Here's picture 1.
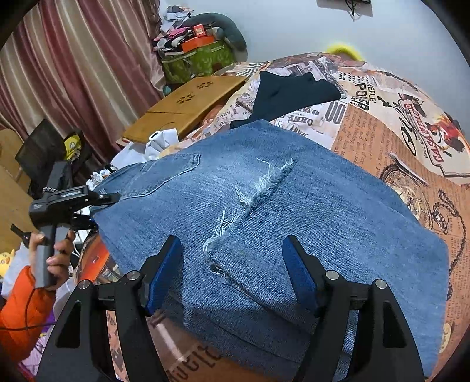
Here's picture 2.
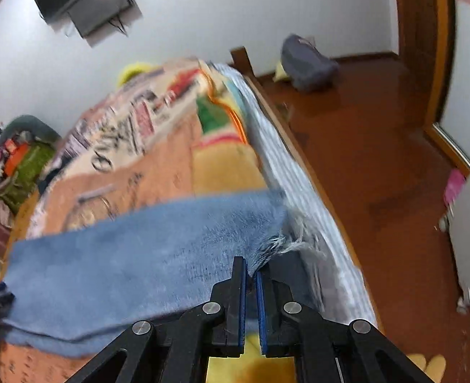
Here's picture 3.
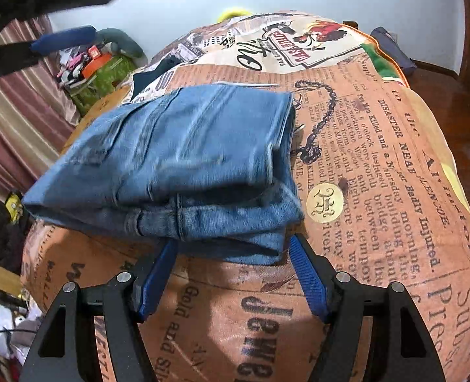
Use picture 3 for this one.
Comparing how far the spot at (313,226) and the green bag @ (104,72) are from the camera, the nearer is the spot at (313,226).
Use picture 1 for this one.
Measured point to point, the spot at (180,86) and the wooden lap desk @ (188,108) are 0.31 m apart.
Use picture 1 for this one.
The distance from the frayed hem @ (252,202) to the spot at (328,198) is 0.07 m.
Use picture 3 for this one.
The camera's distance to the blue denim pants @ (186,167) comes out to 0.12 m.
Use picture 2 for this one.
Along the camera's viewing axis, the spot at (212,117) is 0.38 m out.
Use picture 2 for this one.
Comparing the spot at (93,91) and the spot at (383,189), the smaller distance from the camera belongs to the spot at (383,189).
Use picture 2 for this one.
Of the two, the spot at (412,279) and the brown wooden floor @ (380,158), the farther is the brown wooden floor @ (380,158).
